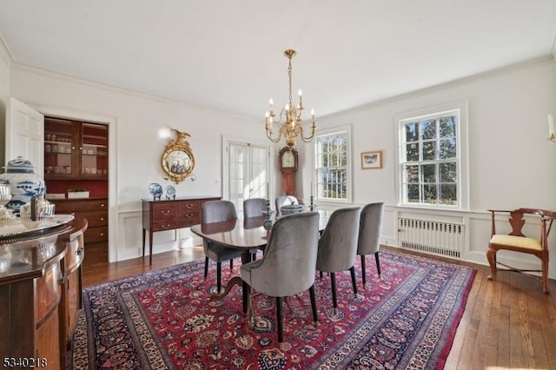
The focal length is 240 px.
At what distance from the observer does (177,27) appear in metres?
2.17

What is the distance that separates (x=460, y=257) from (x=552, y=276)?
2.86 feet

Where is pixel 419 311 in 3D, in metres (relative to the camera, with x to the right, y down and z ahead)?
(1.26, 1.13, 2.13)

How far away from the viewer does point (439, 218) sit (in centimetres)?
363

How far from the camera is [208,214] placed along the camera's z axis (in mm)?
2791

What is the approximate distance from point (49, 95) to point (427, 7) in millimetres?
4288

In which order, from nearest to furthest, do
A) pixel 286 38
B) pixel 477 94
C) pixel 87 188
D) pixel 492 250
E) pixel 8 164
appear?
pixel 8 164, pixel 286 38, pixel 492 250, pixel 477 94, pixel 87 188

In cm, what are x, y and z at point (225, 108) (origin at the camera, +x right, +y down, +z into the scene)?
(-100, -146, 456)

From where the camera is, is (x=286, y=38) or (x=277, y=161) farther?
(x=277, y=161)

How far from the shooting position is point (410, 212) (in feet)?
12.9

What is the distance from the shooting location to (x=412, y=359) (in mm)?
1572

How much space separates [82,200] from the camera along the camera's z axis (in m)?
4.33

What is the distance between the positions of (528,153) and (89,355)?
4.78m

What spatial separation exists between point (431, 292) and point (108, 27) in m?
4.04

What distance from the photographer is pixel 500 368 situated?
1.49 meters

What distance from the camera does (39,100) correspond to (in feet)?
9.83

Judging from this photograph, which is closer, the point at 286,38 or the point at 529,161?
the point at 286,38

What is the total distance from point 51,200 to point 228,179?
9.54 ft

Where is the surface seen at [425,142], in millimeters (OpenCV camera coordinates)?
(2365, -691, 3842)

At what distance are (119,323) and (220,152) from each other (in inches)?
129

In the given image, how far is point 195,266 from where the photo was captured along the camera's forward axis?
326 cm

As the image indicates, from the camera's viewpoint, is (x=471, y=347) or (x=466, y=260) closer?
(x=471, y=347)

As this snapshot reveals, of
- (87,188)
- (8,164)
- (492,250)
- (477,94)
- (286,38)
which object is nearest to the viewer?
(8,164)
